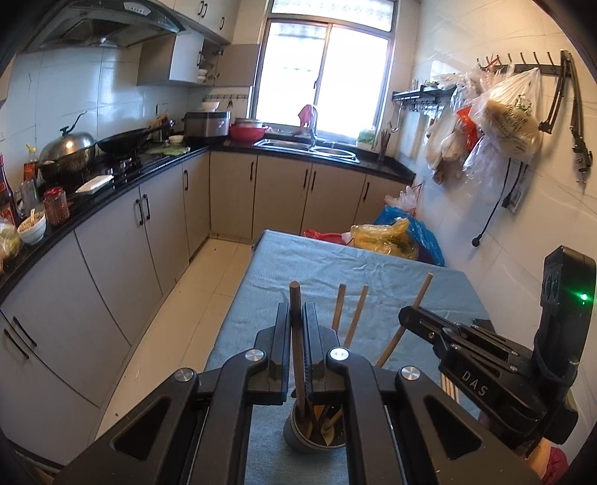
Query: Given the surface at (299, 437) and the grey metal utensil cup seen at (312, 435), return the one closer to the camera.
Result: surface at (299, 437)
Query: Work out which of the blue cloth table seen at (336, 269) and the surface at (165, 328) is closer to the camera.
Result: blue cloth table seen at (336, 269)
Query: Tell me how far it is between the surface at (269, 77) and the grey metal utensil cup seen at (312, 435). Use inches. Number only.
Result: 91
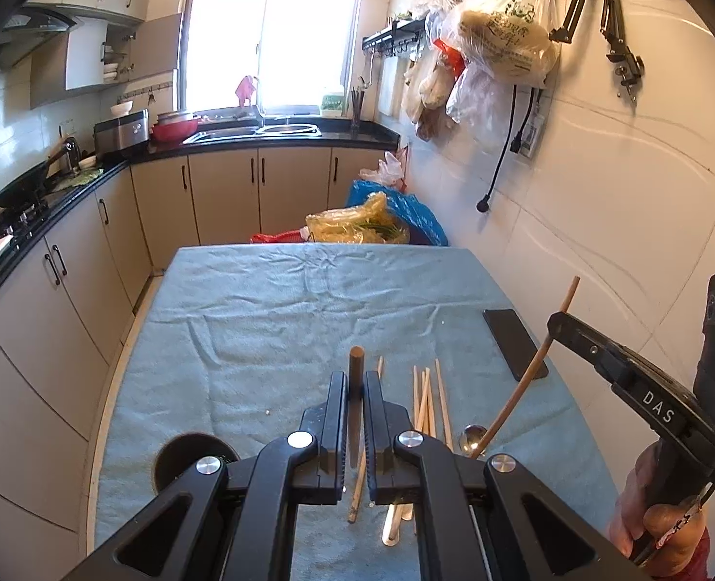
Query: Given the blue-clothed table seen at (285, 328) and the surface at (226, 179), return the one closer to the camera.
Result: blue-clothed table seen at (285, 328)
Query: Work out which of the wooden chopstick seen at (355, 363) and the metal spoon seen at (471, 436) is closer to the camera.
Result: wooden chopstick
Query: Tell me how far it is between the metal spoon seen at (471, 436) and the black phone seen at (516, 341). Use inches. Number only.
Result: 9
